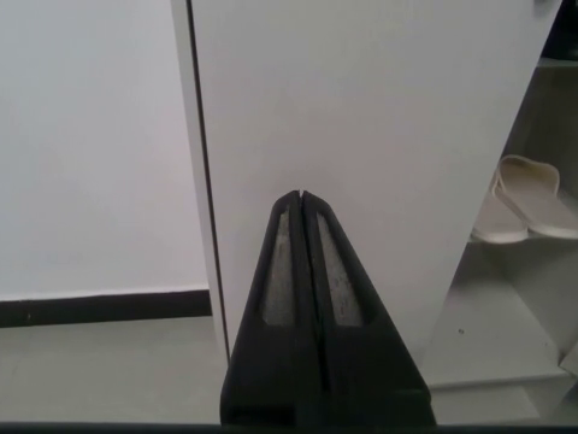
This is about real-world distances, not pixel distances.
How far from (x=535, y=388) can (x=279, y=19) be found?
819 mm

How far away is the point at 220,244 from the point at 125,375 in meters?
0.575

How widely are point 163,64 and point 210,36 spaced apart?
0.358 meters

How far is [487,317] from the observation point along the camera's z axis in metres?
0.753

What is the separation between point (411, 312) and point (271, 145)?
0.299m

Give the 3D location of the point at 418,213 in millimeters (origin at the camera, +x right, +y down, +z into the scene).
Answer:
(131, -3, 409)

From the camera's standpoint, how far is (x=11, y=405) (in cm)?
74.2

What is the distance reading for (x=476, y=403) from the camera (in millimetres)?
775

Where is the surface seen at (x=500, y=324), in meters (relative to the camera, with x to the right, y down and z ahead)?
(0.386, 0.198, 0.740)

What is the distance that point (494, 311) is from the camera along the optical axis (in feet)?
2.505

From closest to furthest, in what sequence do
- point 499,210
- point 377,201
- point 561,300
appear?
point 377,201 → point 499,210 → point 561,300

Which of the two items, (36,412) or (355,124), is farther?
(36,412)

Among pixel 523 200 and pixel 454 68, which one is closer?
pixel 454 68

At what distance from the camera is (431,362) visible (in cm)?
67.4

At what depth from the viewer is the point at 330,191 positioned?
14.74 inches

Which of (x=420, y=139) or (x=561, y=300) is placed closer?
(x=420, y=139)

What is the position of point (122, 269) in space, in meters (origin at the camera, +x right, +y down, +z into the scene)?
(-0.355, 0.111, 0.819)

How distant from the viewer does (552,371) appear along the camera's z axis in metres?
0.671

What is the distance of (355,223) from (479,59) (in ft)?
0.578

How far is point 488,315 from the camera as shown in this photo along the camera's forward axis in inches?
29.75

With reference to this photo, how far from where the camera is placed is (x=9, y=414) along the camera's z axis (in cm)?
72.0

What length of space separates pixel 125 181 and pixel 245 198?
1.388 feet

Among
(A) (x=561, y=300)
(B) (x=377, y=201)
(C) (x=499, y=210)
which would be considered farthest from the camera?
(A) (x=561, y=300)
